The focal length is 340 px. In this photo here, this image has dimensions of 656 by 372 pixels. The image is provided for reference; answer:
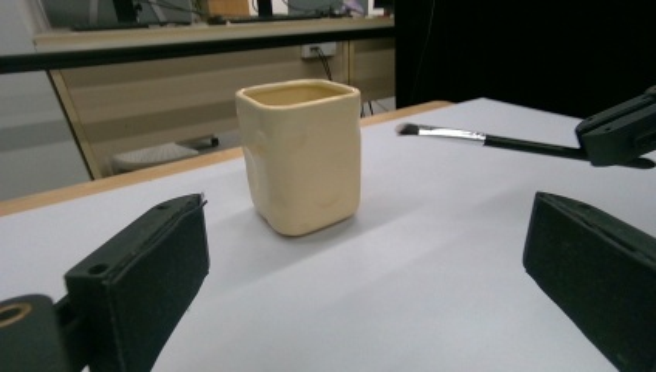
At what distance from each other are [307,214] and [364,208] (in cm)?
7.1

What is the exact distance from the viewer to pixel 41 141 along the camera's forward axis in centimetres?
112.0

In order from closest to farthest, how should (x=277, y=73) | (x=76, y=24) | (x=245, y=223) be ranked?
(x=245, y=223), (x=277, y=73), (x=76, y=24)

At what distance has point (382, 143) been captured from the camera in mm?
461

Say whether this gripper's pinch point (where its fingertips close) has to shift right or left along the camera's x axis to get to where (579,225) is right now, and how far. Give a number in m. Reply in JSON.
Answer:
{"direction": "right", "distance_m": 0.044}

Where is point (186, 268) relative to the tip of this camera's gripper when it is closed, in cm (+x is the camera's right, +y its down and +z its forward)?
(-4.4, 1.3, -3.2)

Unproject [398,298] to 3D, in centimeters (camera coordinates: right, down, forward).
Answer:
(4.5, 7.2, 21.3)

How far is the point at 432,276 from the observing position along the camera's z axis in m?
0.229

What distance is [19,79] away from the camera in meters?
1.034

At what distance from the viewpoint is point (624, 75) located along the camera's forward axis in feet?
3.417

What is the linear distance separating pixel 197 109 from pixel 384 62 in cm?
98.8

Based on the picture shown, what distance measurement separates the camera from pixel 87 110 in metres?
1.190

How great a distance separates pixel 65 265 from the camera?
25.3 centimetres

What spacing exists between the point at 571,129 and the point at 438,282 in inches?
16.10

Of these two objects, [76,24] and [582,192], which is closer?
[582,192]

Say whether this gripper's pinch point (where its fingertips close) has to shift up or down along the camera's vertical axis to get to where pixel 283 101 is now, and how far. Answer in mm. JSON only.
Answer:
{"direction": "up", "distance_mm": 81}

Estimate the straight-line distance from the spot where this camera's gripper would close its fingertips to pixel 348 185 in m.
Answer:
0.162

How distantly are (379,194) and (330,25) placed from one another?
121.6 centimetres

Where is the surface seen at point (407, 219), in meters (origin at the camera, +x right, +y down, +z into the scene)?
(0.070, 0.030, 0.293)

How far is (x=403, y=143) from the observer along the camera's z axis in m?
0.459

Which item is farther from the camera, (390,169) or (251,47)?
(251,47)

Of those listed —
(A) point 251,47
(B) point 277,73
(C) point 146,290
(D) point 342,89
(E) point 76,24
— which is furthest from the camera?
(E) point 76,24

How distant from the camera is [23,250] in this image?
0.894 feet

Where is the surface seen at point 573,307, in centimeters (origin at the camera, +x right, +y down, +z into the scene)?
(5.5, 2.7, 7.4)

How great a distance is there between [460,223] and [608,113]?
12.8 centimetres
